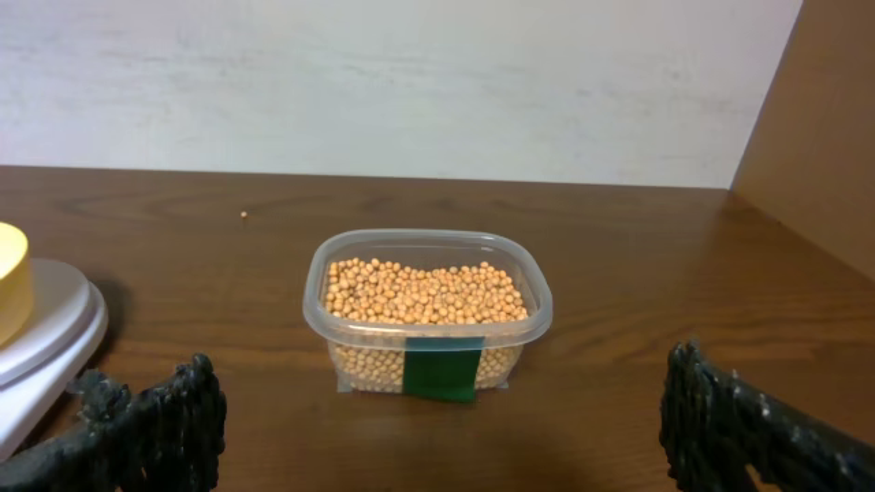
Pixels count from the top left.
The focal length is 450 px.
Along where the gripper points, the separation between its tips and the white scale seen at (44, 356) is 139mm.
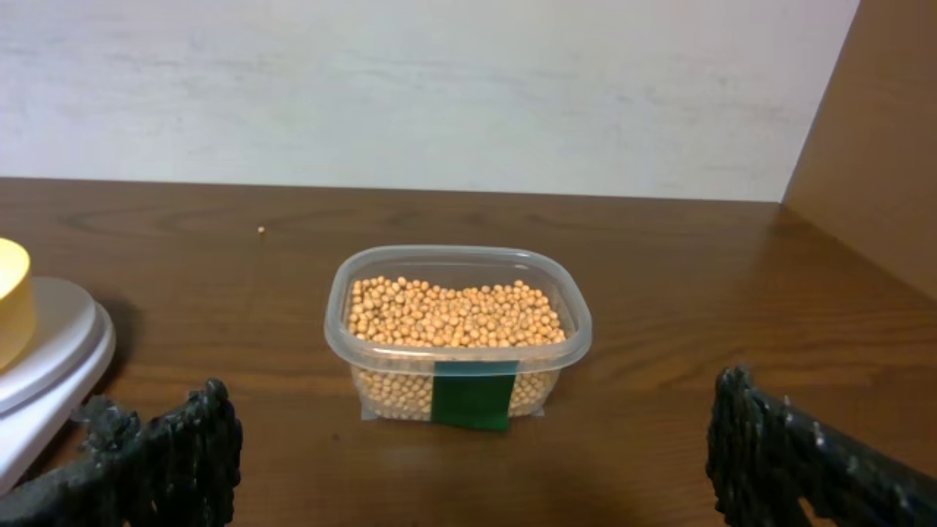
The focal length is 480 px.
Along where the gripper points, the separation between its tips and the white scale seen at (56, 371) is 145mm.
